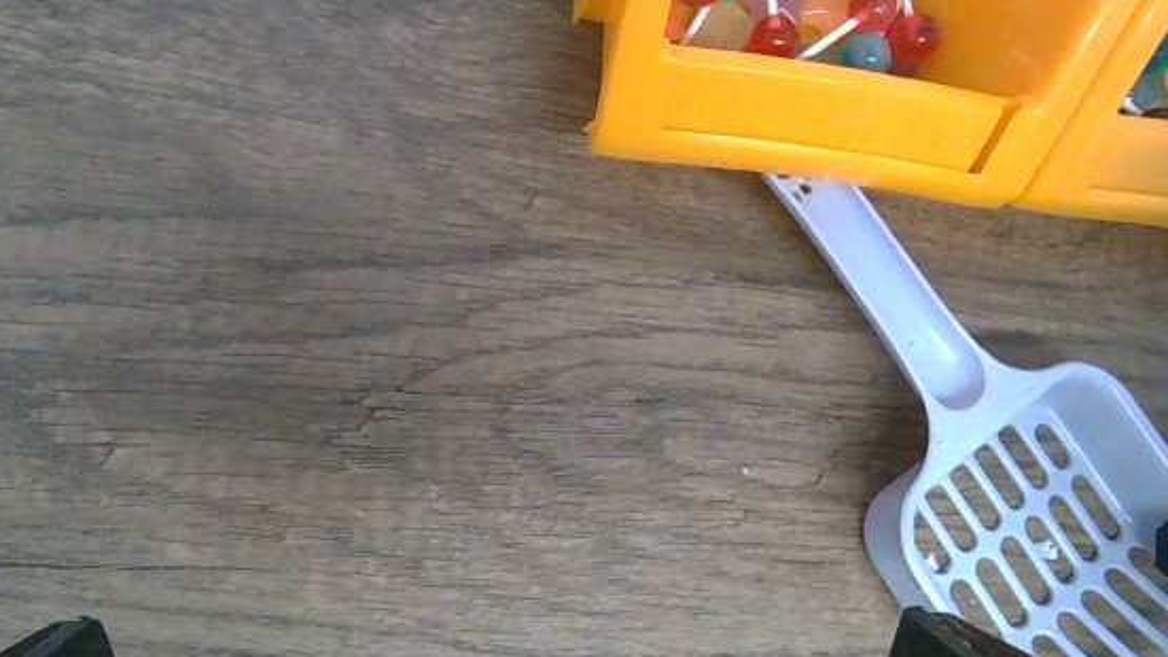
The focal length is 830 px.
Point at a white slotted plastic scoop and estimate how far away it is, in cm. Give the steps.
Position in the image: (1020, 530)
Edges: (878, 570), (1024, 372)
Size in pixels = √((1024 − 878)² + (570 − 372)²) = 246 px
True size ≈ 6.8 cm
Depth = focal length × true size ÷ size in pixels = 830 × 6.8 ÷ 246 = 22.9 cm
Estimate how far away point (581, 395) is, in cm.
22.2
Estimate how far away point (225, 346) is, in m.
0.207
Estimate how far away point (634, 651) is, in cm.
21.0
